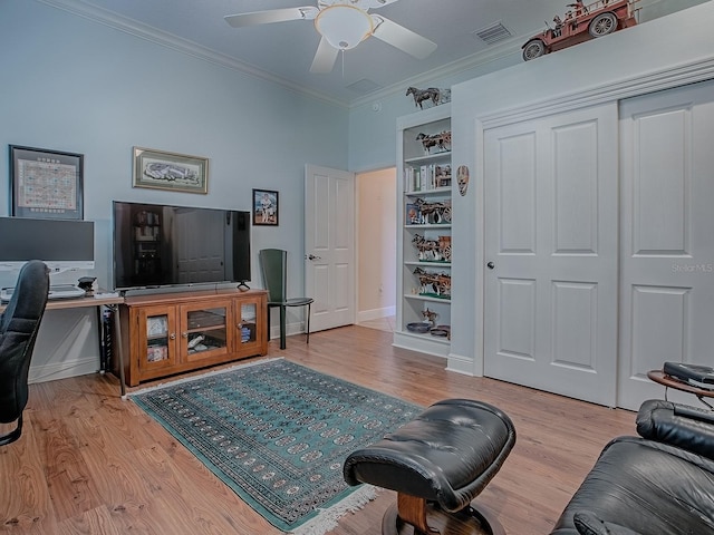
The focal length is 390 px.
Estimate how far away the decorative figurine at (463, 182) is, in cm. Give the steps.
Endpoints: (462, 165), (462, 196)
Actual size ~ 26.7 cm
Apparent size = 196 - 165 = 31 px
Depth = focal length * actual size / apparent size = 390 * 26.7 / 31 = 335.9 cm
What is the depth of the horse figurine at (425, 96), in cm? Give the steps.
Endpoints: (405, 95), (440, 97)
Actual size ~ 36.5 cm
Apparent size = sqrt((440 - 405)**2 + (97 - 95)**2) = 35 px
Depth = focal length * actual size / apparent size = 390 * 36.5 / 35 = 406.7 cm
